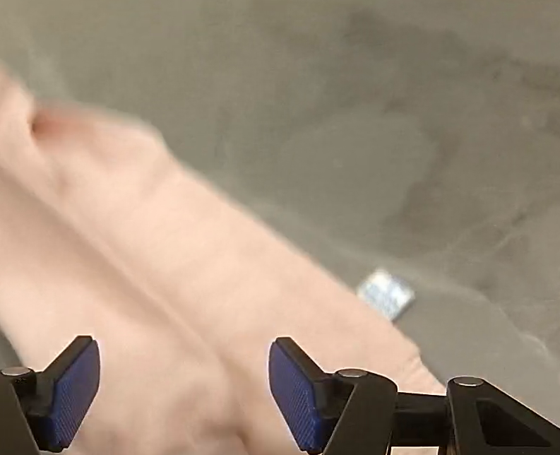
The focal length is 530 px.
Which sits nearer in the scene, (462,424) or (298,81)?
(462,424)

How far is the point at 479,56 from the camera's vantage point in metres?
0.351

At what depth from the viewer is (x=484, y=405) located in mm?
86

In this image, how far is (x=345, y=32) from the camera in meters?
0.392

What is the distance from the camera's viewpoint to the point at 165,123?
0.335m

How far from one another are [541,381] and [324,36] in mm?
296

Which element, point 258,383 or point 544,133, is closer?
point 258,383

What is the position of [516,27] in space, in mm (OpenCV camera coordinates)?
(197, -159, 378)

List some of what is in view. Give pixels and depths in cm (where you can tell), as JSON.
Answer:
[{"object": "pink garment", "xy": [118, 237]}, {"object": "small white-blue tag", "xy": [386, 292], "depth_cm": 22.7}]

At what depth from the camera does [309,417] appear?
0.096 meters

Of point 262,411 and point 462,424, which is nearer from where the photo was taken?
point 462,424

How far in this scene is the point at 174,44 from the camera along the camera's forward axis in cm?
41.5

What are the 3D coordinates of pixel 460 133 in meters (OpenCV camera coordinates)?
(0.107, -0.054, 0.295)

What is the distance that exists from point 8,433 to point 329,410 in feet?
0.184

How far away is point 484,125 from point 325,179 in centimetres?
10.6

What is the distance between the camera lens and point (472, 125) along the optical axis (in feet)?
0.981

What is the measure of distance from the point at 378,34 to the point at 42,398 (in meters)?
0.369

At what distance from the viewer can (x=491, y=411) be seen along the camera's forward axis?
8.5 cm
